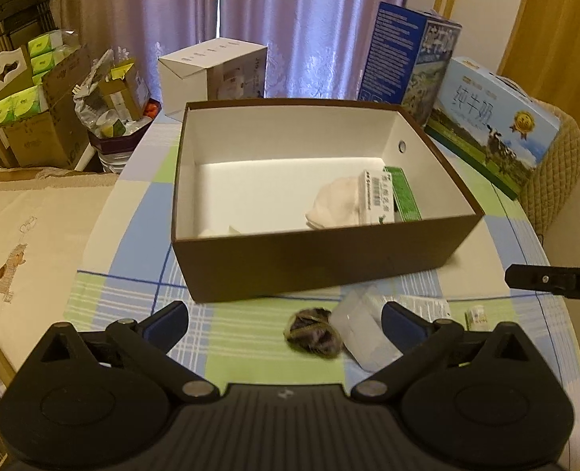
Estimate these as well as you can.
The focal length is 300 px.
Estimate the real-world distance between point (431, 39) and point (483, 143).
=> about 253 millimeters
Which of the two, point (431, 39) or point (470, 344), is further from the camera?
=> point (431, 39)
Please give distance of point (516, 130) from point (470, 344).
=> about 586 millimeters
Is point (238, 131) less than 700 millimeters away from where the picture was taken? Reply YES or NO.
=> YES
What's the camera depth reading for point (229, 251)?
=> about 249 millimeters
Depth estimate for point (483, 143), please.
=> about 512 millimeters
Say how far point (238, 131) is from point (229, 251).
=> about 244 millimeters
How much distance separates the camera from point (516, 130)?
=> about 435 millimeters
